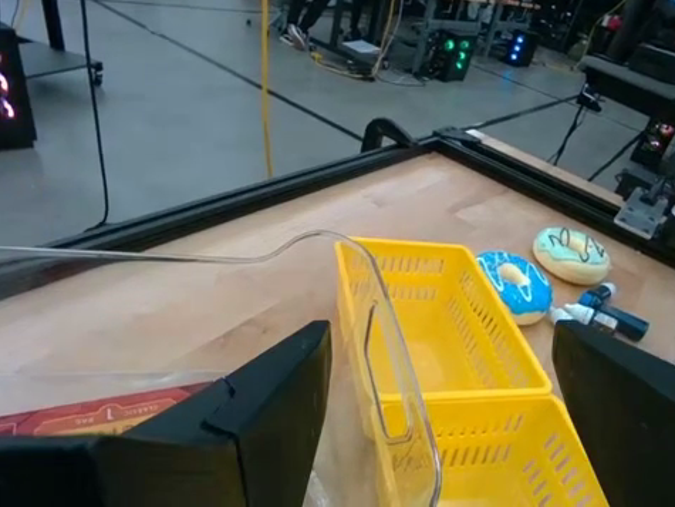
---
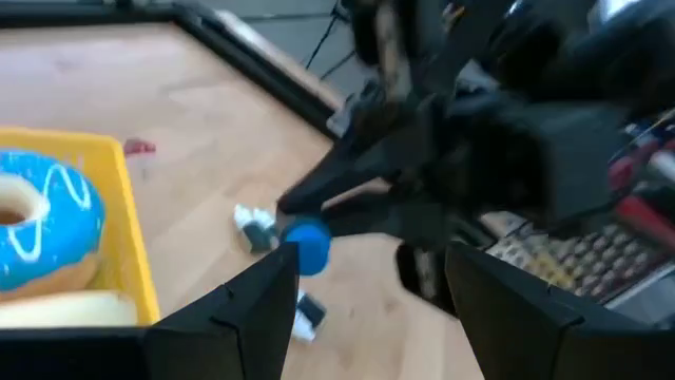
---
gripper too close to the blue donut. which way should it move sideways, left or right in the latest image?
right
